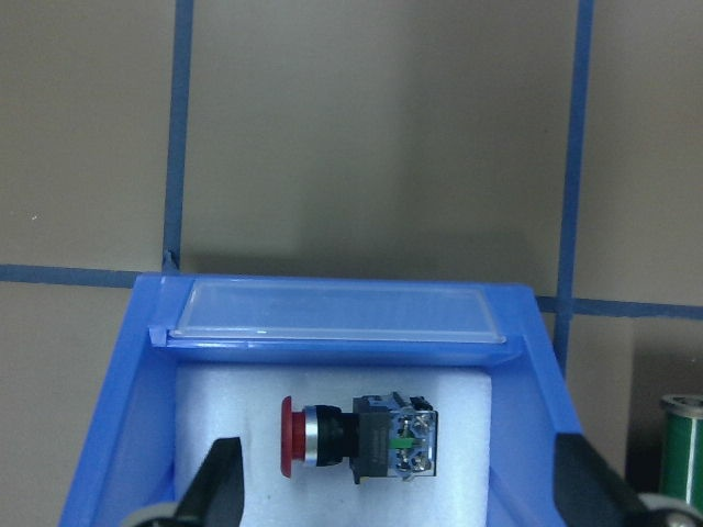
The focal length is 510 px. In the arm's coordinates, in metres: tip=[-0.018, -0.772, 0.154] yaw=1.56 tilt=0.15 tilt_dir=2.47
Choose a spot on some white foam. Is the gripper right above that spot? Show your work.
White foam: at (225, 400)
Going straight down, the gripper lands at: (359, 373)
Gap right in the picture ≈ -0.071 m
Gap up in the picture ≈ -0.012 m
Picture right, in the arm's axes = (cos(yaw), sin(yaw)) = (cos(1.56), sin(1.56)) = (0.011, 1.000)
Picture up, in the arm's axes = (-sin(yaw), cos(yaw)) = (-1.000, 0.011)
Move = gap right * picture right + gap up * picture up = -0.071 * (0.011, 1.000) + (-0.012) * (-1.000, 0.011) = (0.011, -0.071) m
New position = tip + move = (-0.018, -0.772) + (0.011, -0.071) = (-0.007, -0.843) m
Distance to move = sqrt(0.011^2 + (-0.071)^2) = 0.072 m
Lined up (within 0.02 m)? 0.072 >= 0.02, so no
